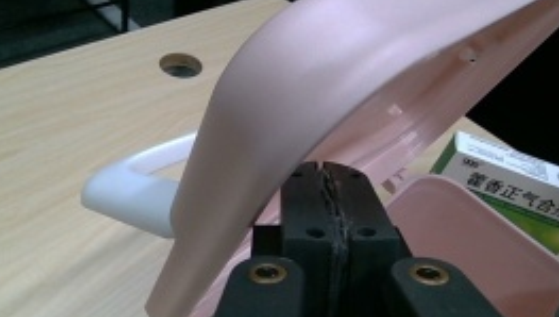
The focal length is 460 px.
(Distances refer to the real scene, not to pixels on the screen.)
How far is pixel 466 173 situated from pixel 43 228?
13.83 inches

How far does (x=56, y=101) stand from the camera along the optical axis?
45.9 cm

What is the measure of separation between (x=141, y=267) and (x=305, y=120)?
0.31 metres

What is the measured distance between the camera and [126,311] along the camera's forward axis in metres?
0.32

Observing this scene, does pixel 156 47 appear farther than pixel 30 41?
No

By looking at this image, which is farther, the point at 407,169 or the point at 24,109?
the point at 407,169

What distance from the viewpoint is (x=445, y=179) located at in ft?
0.99

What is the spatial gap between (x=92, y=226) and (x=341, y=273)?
1.080ft

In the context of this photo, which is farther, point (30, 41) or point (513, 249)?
point (30, 41)

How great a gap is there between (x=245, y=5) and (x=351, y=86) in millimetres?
643

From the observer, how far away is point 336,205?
95 mm

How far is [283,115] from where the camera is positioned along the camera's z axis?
7.8cm

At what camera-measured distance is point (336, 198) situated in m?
0.10

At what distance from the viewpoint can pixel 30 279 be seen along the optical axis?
32.5 cm

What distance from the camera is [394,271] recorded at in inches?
2.88

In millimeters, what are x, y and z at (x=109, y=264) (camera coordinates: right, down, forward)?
(-129, 81, 346)

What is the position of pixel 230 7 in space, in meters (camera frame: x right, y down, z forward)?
(-0.070, -0.215, 0.668)

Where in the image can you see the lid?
[383, 60]
